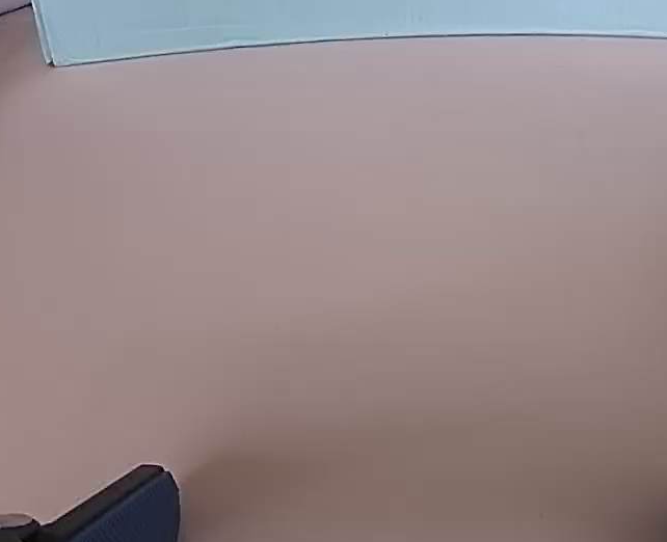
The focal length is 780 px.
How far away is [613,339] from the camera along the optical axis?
0.610ft

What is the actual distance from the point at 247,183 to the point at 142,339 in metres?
0.080

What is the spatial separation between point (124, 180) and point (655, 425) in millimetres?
198

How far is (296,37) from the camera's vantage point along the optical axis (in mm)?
370

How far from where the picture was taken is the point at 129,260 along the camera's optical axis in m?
0.233

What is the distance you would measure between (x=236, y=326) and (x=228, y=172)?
0.085 metres

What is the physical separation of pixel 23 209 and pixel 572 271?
0.188m

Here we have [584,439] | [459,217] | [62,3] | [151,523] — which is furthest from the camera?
[62,3]

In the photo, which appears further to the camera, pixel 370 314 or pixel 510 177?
pixel 510 177

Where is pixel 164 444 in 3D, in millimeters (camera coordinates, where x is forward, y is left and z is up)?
(172, 39, -39)

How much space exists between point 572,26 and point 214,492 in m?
0.297

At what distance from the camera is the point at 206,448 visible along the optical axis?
0.170m

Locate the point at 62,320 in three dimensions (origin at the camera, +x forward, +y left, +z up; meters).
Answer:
(0.211, 0.077, -0.013)

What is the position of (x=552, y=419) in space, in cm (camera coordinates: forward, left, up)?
(16.7, -4.8, -3.3)

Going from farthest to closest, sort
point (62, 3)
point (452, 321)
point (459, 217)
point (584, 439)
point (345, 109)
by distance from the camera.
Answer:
point (62, 3)
point (345, 109)
point (459, 217)
point (452, 321)
point (584, 439)

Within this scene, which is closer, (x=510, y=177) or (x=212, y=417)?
(x=212, y=417)

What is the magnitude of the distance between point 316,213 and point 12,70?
243mm

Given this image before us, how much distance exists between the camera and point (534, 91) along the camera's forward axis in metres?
0.308

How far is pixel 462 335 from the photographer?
0.192m

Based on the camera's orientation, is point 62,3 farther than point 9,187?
Yes

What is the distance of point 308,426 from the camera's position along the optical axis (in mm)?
173

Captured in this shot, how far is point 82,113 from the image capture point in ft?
1.080

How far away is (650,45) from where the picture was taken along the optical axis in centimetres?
34.8
